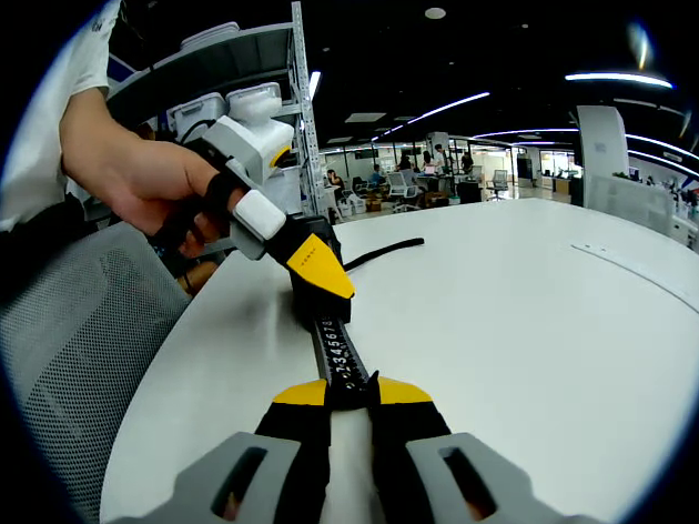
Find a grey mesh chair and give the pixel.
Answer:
[73, 362]

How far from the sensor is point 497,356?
12.1cm

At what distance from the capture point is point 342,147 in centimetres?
554.8

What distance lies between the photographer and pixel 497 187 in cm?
437.0

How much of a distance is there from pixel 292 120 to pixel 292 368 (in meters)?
1.238

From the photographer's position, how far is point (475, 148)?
504.8 centimetres

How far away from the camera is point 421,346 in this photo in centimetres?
14.8

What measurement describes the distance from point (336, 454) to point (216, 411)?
0.083 metres

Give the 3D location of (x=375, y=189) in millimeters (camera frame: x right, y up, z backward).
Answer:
(612, 1729, -5378)

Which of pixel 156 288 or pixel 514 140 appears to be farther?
pixel 514 140

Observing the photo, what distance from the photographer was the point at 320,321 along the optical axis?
0.559 ft

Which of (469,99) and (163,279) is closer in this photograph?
(163,279)

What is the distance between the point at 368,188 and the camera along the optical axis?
18.005 feet

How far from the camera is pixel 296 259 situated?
0.538 ft

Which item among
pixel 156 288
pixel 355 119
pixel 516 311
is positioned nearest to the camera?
pixel 516 311

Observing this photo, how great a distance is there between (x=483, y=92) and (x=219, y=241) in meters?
4.925

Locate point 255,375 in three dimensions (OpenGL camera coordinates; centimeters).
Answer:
(-6.6, -7.9, -14.1)

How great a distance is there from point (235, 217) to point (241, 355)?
0.108 metres
